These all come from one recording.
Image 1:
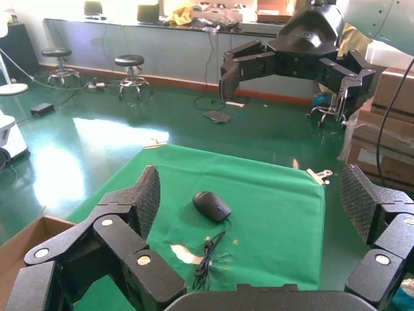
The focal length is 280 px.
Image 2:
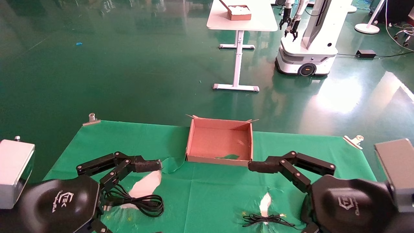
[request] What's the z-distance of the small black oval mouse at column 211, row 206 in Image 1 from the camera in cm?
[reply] 69 centimetres
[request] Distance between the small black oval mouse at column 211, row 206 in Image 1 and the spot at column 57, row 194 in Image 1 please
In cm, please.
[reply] 149 centimetres
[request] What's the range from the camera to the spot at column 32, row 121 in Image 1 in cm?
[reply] 264 centimetres
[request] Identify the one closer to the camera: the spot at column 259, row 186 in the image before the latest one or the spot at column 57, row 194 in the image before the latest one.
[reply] the spot at column 259, row 186 in the image before the latest one
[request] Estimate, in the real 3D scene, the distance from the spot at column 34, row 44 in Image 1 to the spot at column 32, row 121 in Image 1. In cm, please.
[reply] 184 centimetres
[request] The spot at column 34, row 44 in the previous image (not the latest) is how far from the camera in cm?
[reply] 390 centimetres
